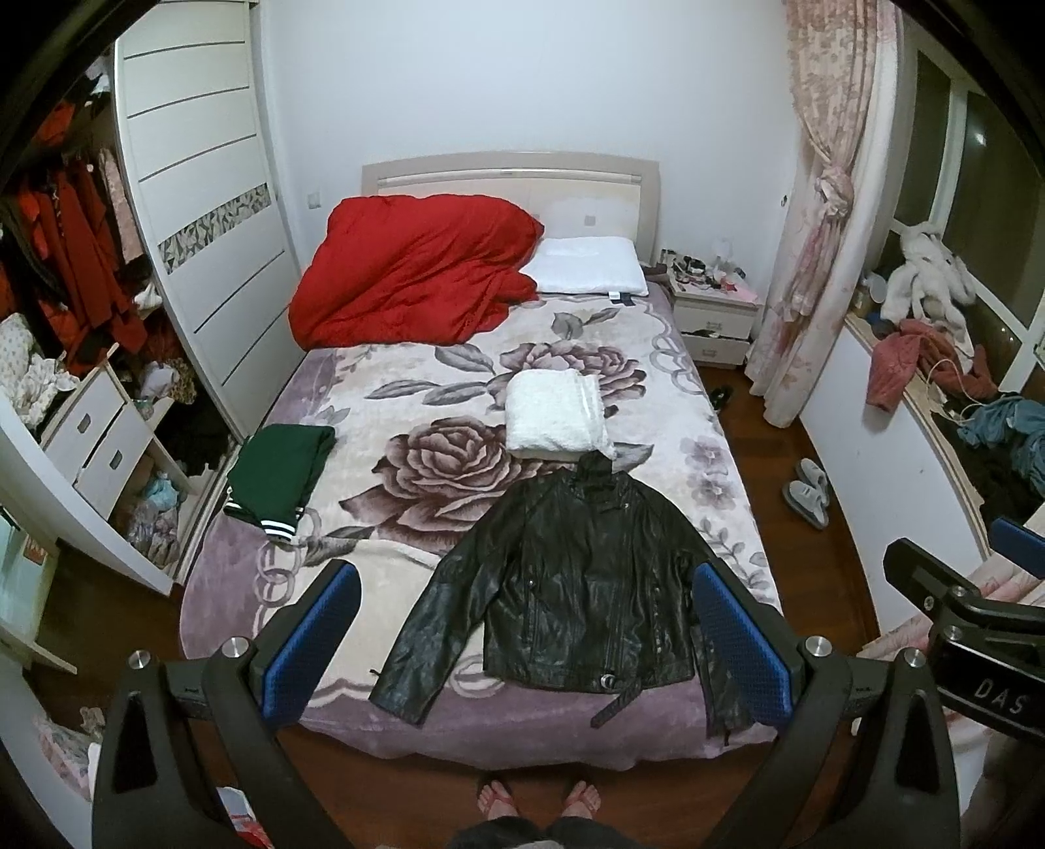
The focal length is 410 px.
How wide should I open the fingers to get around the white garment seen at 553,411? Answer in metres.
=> 0.254 m wide.
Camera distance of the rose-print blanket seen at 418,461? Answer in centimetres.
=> About 103.1 cm.
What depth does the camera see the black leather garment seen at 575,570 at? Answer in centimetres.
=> That's 82.7 cm.
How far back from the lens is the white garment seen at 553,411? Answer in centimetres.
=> 102.9 cm.
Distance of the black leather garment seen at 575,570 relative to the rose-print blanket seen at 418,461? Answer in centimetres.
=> Best guess: 48.4 cm.
